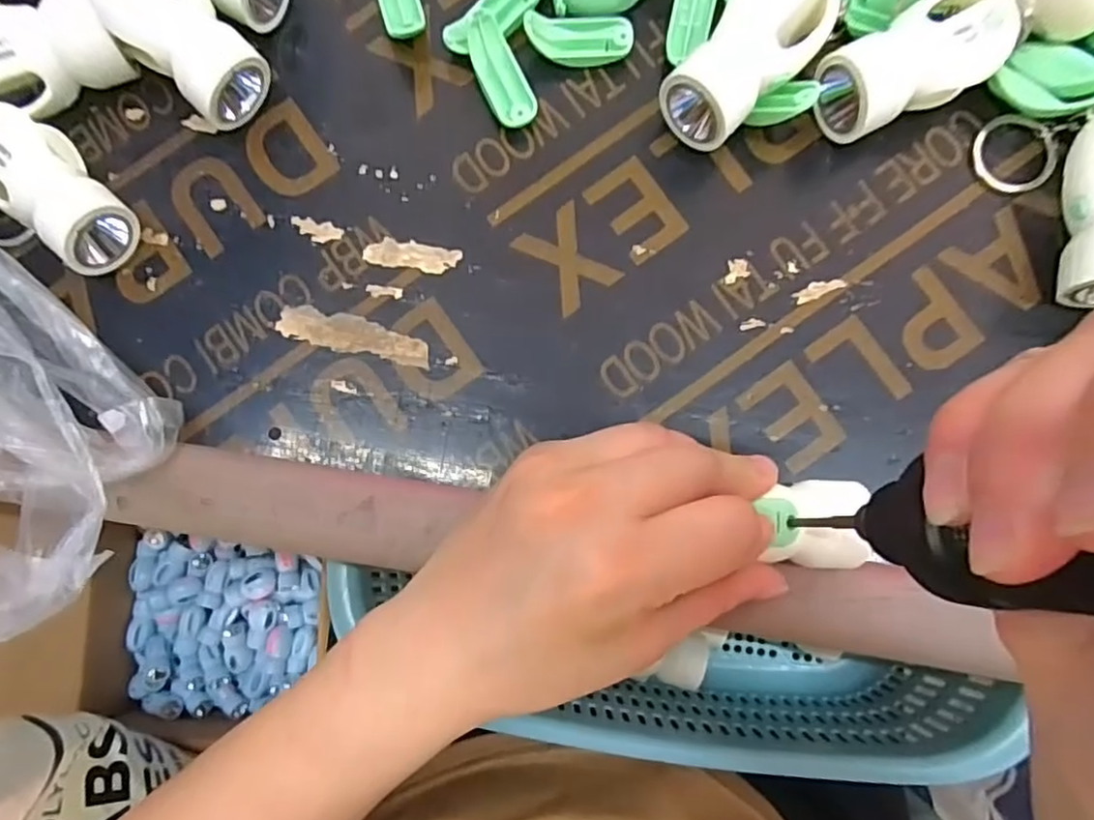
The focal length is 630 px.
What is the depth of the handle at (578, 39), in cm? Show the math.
Edge pixels: (524, 32), (634, 40)
Actual span ≈ 4.2 cm
Span in the image = √((634 - 524)² + (40 - 32)²) = 110 px
Distance = focal length · actual span / span in the image = 630 · 4.2 / 110 = 24.1 cm
